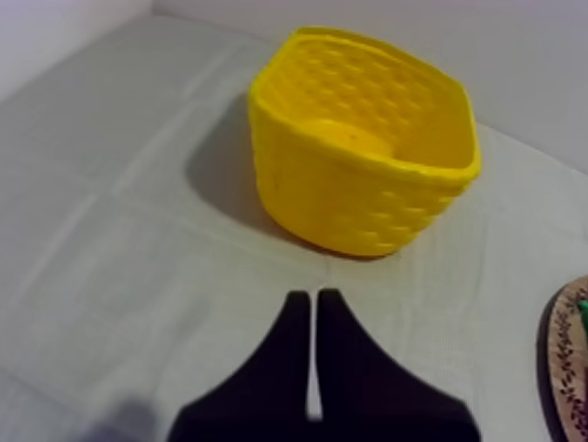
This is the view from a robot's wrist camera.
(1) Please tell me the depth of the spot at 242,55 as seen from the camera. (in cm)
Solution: 67.5 centimetres
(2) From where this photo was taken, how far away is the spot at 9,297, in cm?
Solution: 28.8 centimetres
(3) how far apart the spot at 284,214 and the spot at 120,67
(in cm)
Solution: 36.6 centimetres
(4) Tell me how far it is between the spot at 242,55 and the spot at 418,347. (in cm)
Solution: 52.0 centimetres
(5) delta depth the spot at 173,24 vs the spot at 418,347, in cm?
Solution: 37.8 centimetres
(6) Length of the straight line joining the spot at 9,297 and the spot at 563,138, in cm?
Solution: 79.5 centimetres
